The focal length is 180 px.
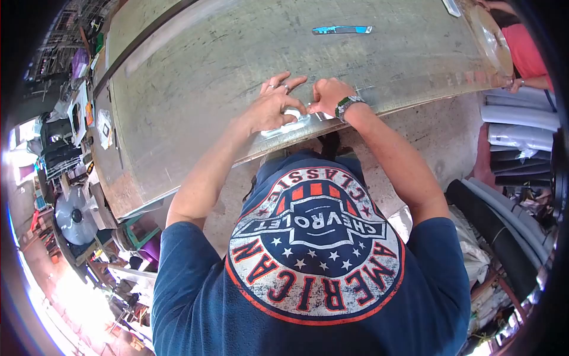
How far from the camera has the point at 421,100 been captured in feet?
1.25

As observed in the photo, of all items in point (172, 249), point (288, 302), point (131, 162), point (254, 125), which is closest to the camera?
point (288, 302)

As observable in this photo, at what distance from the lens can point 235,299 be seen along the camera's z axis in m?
0.15

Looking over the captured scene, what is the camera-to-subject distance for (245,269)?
0.18 meters

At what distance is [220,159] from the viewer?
0.32 metres

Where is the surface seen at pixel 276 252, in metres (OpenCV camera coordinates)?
(-0.013, 0.086, 0.193)

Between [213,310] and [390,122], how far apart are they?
1.43m

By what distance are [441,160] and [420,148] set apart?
0.814ft

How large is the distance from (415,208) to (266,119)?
334 millimetres

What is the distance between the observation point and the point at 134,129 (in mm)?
446

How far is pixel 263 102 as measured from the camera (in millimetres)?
345

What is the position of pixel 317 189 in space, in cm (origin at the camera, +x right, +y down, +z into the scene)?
(4.5, 2.1, 27.7)

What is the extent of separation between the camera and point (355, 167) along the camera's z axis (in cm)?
51.5

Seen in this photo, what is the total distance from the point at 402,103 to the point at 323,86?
248 mm

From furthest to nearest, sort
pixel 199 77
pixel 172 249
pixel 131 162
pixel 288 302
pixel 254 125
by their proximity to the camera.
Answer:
pixel 131 162, pixel 199 77, pixel 254 125, pixel 172 249, pixel 288 302

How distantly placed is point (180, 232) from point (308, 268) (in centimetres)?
20.8

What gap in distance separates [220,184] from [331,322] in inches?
11.78

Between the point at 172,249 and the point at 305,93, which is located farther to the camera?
the point at 305,93

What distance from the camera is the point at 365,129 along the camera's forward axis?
0.963ft

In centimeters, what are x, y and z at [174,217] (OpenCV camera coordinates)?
(-20.3, 7.5, 27.5)

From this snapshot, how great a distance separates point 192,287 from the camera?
182 millimetres

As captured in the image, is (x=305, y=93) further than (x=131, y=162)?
No
